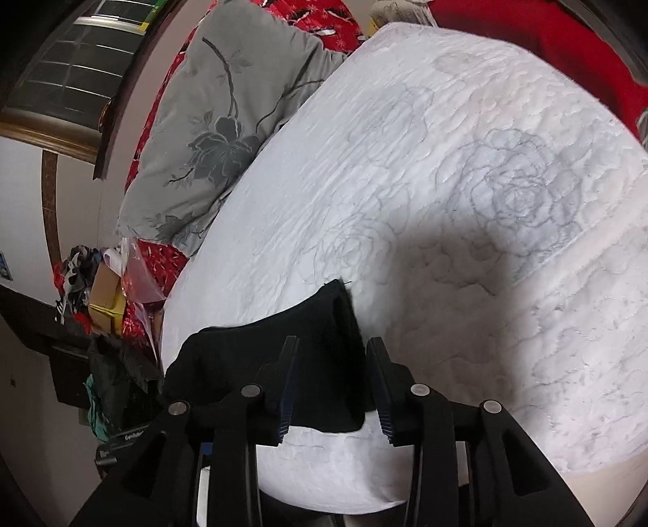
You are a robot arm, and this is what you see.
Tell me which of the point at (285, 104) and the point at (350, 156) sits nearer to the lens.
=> point at (350, 156)
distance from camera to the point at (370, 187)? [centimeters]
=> 19.5
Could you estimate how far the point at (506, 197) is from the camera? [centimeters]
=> 11.4
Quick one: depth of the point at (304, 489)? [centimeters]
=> 17.7
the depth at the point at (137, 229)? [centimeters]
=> 48.9
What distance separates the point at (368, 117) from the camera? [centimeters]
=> 21.5
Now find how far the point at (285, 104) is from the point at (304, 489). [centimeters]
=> 55.8
